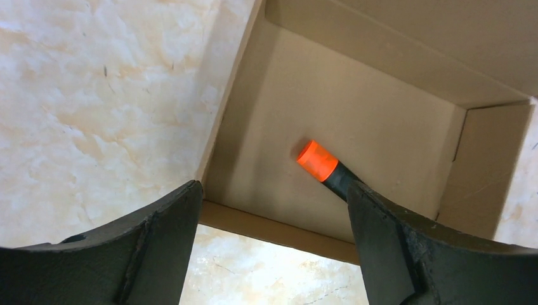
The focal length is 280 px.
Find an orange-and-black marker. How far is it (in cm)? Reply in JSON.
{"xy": [316, 160], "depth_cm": 25.4}
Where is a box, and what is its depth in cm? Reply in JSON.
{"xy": [396, 79], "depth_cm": 28.5}
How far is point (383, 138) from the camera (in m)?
0.284
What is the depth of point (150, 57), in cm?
24.0
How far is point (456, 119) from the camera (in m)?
0.300
